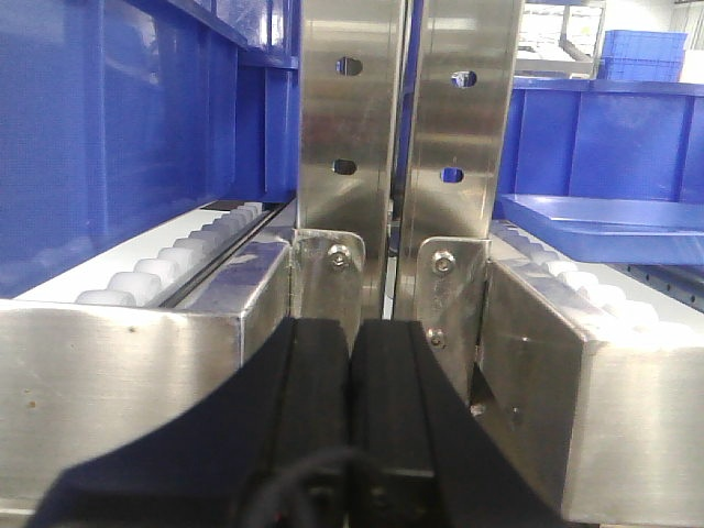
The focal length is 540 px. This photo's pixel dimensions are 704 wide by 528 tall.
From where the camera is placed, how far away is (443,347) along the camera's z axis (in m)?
0.30

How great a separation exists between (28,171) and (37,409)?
0.12 m

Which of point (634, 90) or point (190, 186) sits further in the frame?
point (634, 90)

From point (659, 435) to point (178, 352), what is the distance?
0.534 feet

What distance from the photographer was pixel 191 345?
6.97 inches

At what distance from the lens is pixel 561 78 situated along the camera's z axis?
67.0cm

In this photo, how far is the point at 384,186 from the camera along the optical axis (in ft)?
0.94

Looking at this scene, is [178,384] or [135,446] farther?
[178,384]

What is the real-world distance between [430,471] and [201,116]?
0.46m

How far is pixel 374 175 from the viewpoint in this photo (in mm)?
280

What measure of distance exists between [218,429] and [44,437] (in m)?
0.14

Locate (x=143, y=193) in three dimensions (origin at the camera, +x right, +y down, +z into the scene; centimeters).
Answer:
(-13.2, -3.2, 36.9)

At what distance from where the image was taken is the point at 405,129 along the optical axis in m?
0.27

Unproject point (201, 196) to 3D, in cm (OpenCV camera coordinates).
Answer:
(-12.8, -4.1, 50.9)

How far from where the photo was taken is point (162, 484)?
0.184 ft

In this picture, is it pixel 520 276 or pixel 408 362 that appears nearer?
pixel 408 362

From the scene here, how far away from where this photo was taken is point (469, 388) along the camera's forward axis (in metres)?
0.31

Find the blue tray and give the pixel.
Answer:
(605, 215)
